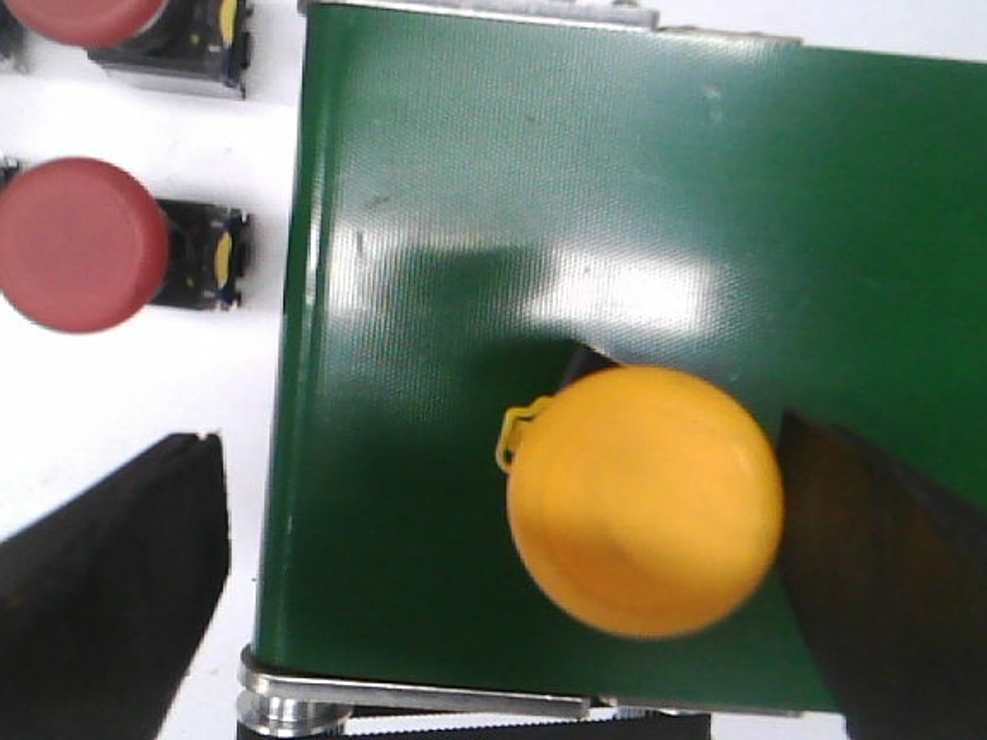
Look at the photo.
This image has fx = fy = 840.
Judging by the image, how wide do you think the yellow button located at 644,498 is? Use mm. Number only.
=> 39
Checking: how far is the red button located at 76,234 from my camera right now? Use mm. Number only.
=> 183
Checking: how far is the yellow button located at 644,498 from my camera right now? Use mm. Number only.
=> 119
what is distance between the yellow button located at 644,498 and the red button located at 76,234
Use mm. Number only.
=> 135
